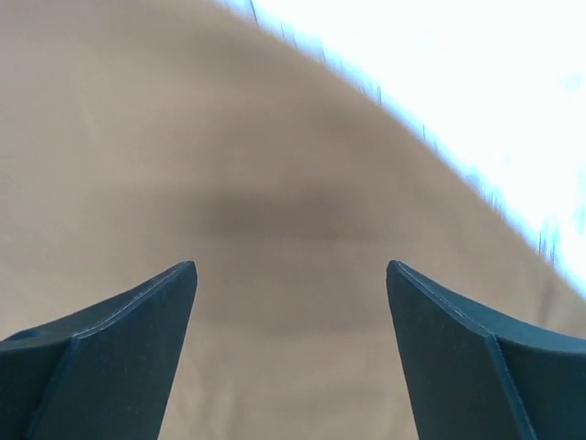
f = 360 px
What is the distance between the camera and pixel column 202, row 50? Pixel column 202, row 50 sits about 7.6 inches away.
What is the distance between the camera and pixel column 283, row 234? Pixel column 283, row 234 sits about 8.4 inches away.
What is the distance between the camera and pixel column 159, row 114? Pixel column 159, row 114 sits about 7.9 inches away.
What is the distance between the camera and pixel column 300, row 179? Pixel column 300, row 179 sits about 8.1 inches away.
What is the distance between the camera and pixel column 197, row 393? Pixel column 197, row 393 sits about 9.4 inches away.
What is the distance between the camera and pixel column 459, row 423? Pixel column 459, row 423 sits about 3.3 inches away.
